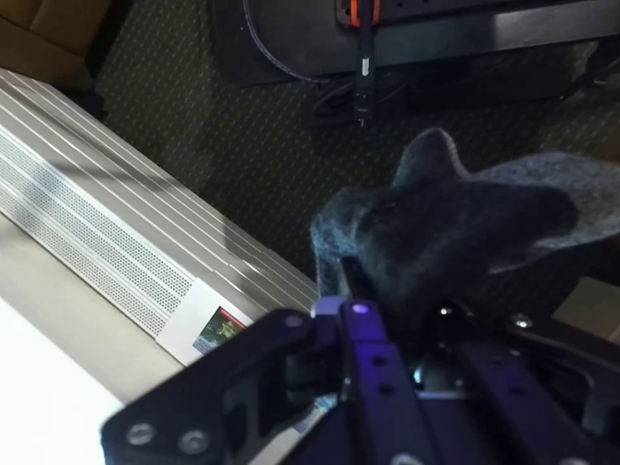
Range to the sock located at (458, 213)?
around 14.3 centimetres

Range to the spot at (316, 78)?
around 50.2 centimetres

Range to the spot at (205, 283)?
around 68.5 centimetres

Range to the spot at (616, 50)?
around 44.8 centimetres

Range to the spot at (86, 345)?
around 57.8 centimetres

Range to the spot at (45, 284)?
around 64.9 centimetres

